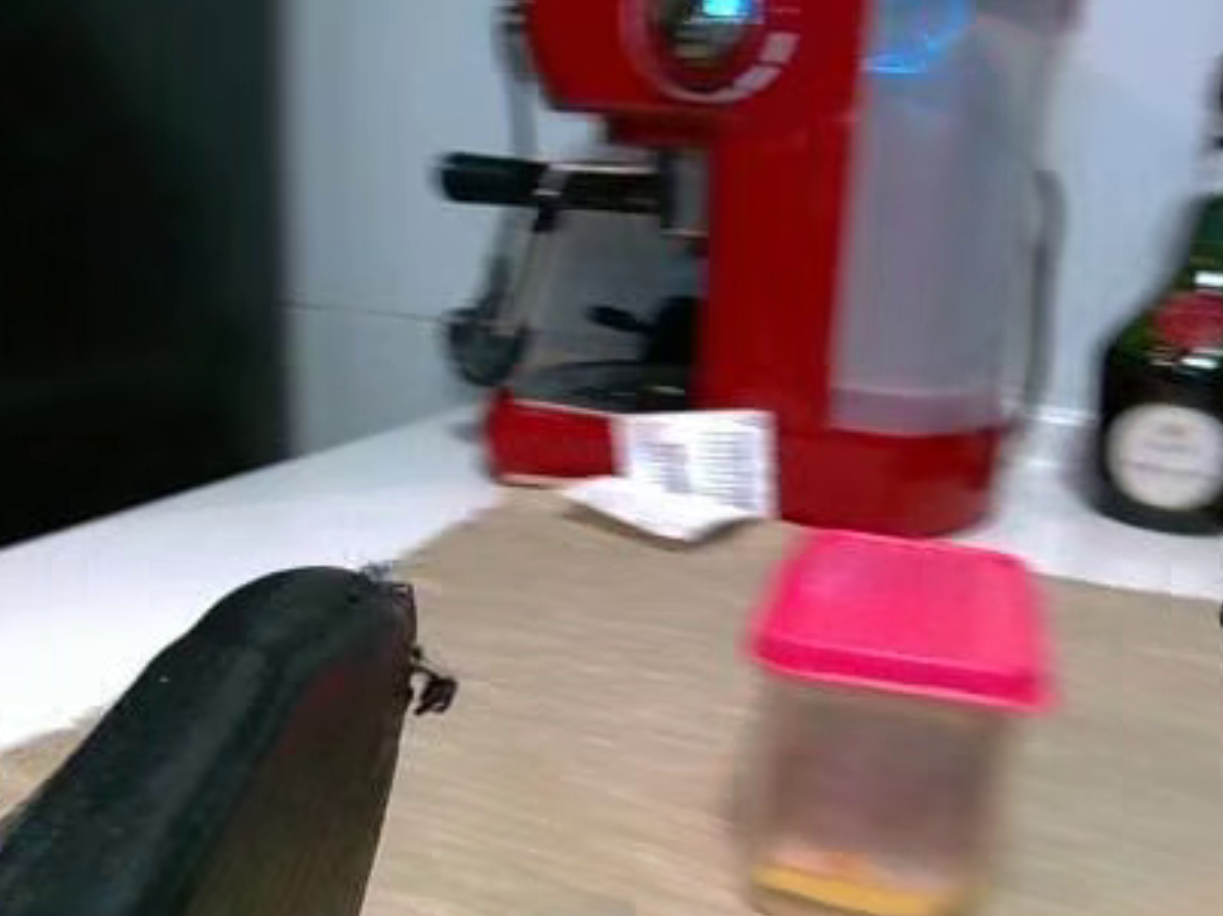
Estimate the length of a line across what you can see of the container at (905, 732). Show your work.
Actual size ≈ 5.1 cm
Endpoints: (762, 718), (1007, 743)
Size in the image = √((1007 - 762)² + (743 - 718)²) = 246 px
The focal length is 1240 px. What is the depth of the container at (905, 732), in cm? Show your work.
Distance = focal length × actual size / size in the image = 1240 × 5.1 / 246 = 25.7 cm
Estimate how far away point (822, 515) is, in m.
0.577
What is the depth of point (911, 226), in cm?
54.7
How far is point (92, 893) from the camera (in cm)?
5.9
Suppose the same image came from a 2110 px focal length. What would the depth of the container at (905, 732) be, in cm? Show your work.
Distance = focal length × actual size / size in the image = 2110 × 5.1 / 246 = 43.7 cm
